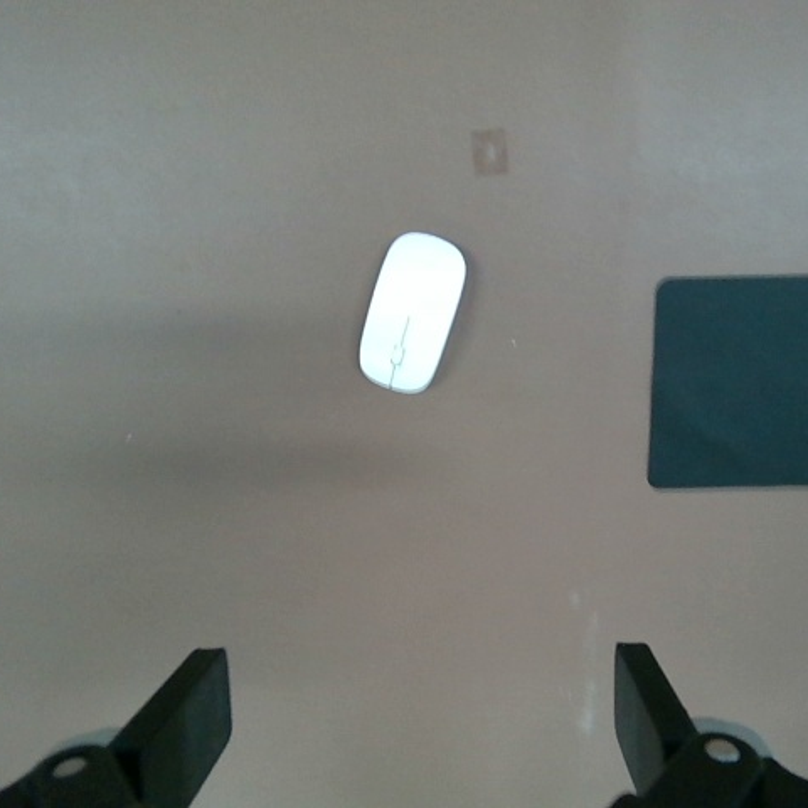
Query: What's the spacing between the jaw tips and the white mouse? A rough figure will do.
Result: I estimate 33 cm.
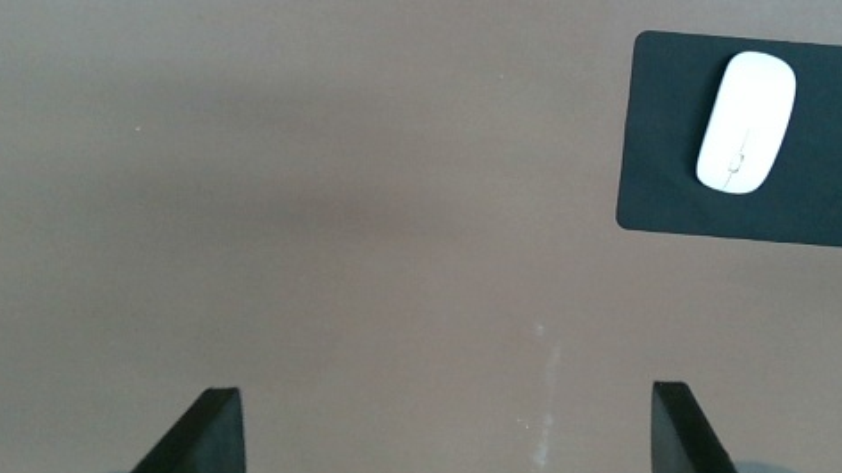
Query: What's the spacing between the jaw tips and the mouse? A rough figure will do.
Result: I estimate 43 cm.
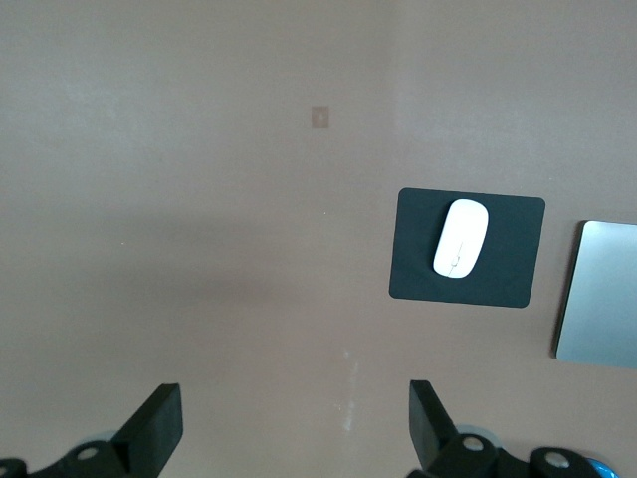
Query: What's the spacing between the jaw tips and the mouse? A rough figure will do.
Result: I estimate 43 cm.
